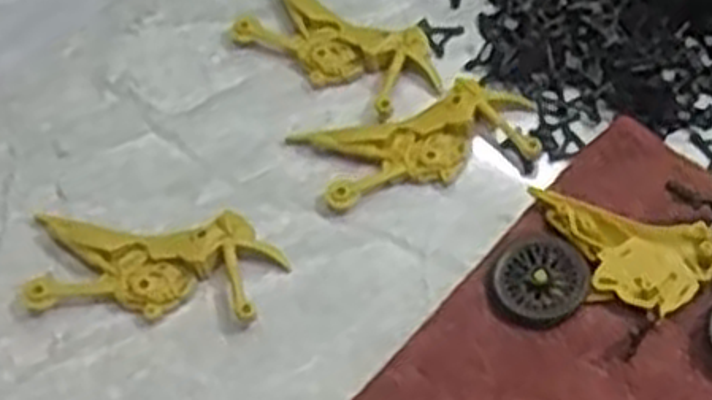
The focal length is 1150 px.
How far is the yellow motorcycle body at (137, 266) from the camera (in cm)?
46.3
